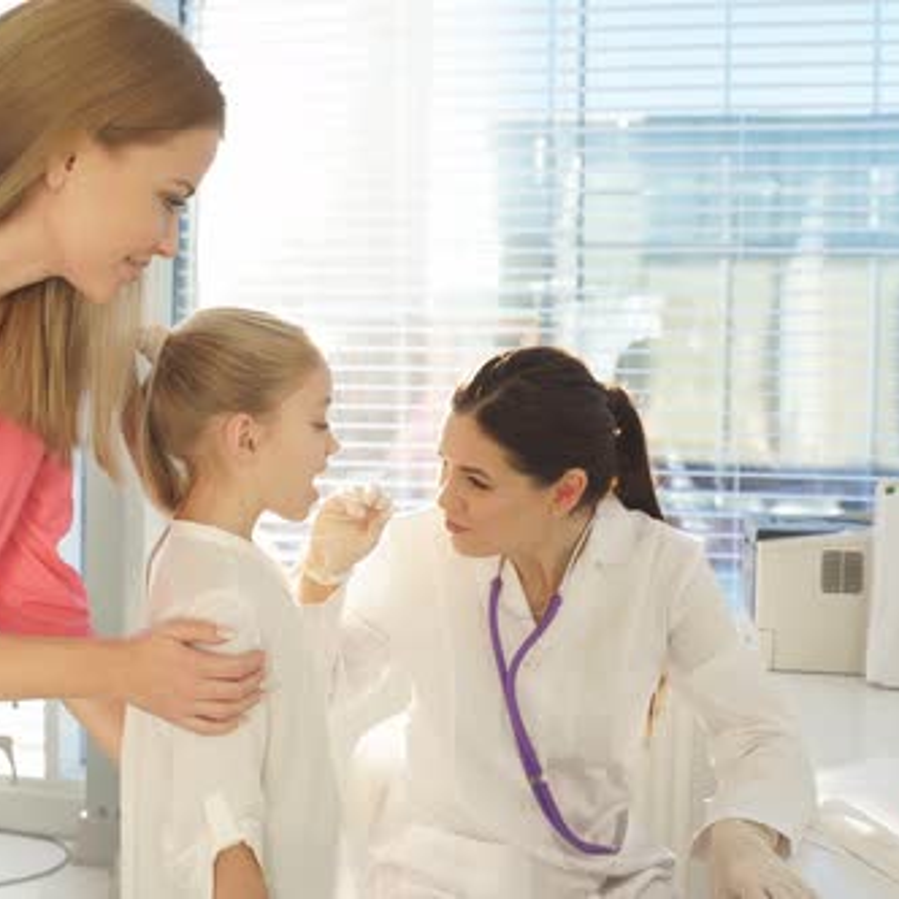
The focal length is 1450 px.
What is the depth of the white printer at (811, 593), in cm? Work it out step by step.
Opposite edges: (811, 530), (811, 673)
Actual span ≈ 25.6 cm
Apparent span = 673 - 530 = 143 px
Distance = focal length * actual span / apparent span = 1450 * 25.6 / 143 = 259.6 cm
